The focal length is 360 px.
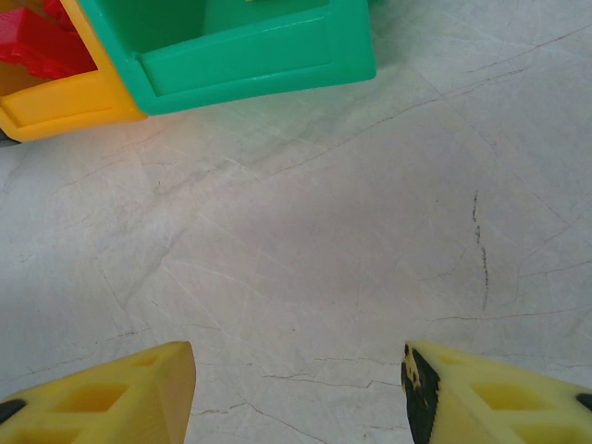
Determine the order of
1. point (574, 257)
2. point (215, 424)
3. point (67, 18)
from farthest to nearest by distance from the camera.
1. point (67, 18)
2. point (215, 424)
3. point (574, 257)

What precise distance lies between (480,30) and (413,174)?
66 mm

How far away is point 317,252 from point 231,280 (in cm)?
4.9

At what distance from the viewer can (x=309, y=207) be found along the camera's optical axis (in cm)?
17.2

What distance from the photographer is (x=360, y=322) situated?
153 millimetres

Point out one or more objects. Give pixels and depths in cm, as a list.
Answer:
- green bin [240, 51]: 15.1 cm

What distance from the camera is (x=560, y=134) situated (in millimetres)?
132

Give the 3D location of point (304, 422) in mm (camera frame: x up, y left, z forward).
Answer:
(-86, -6, 157)

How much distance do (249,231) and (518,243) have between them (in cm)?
11.7

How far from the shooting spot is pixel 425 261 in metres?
0.15

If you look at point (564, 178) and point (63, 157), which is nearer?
point (564, 178)

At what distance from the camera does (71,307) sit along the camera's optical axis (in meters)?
0.24

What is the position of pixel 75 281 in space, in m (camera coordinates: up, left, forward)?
(-0.039, 0.143, 0.238)

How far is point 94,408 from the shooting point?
72 mm

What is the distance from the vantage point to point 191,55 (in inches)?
6.27

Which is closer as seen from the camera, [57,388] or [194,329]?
[57,388]

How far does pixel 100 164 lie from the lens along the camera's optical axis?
9.67 inches

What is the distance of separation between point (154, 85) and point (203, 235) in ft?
0.26
